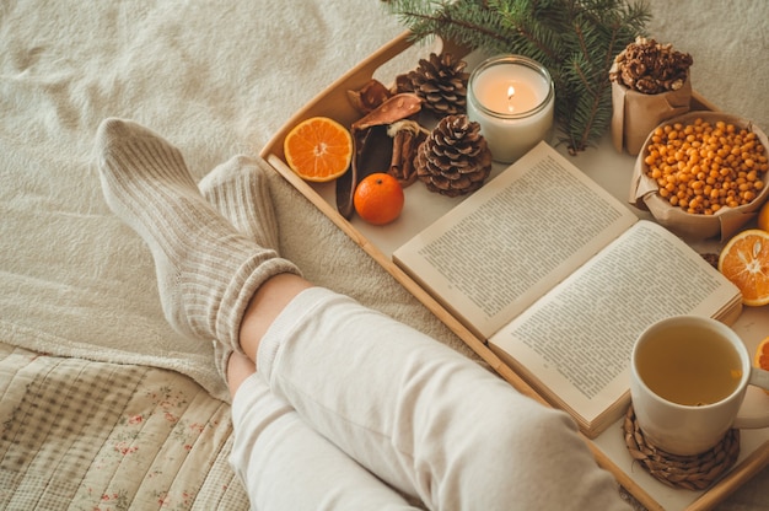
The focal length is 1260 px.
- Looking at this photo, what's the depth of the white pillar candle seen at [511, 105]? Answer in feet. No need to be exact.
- 4 ft
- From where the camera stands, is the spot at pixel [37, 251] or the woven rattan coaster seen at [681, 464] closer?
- The woven rattan coaster seen at [681, 464]
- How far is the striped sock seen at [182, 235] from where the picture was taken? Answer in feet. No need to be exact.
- 4 ft
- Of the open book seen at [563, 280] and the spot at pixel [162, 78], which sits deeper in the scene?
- The spot at pixel [162, 78]
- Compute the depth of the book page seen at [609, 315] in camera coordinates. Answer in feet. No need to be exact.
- 4 ft
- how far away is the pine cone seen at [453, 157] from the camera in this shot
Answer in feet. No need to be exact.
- 4 ft
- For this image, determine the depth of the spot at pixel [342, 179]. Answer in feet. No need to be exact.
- 4 ft
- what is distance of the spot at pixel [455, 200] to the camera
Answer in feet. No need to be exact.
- 4 ft
